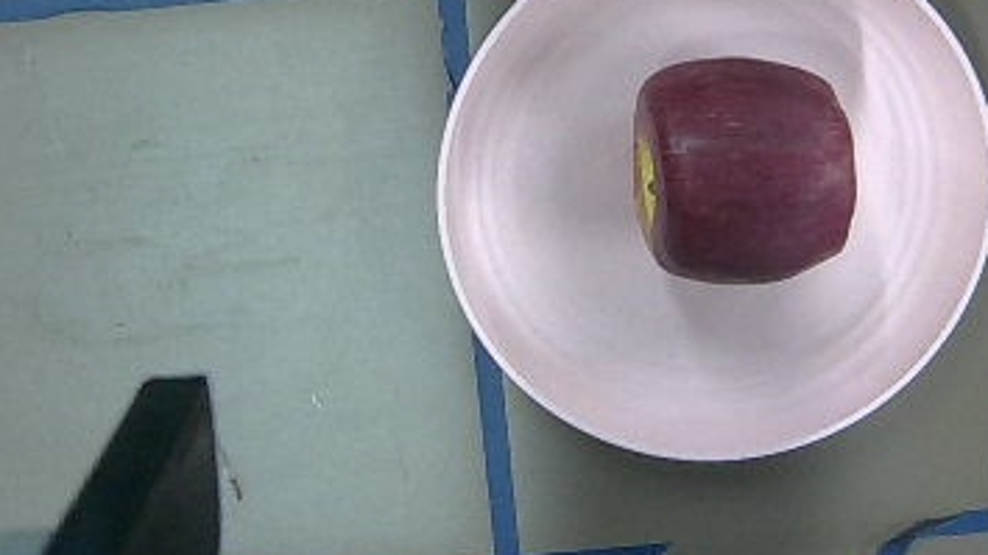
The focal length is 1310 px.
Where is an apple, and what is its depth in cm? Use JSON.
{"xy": [746, 138], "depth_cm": 40.6}
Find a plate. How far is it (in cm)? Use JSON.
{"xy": [671, 366], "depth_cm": 49.2}
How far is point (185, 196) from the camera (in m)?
0.488
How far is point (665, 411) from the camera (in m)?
0.484
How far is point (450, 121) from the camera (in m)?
0.453
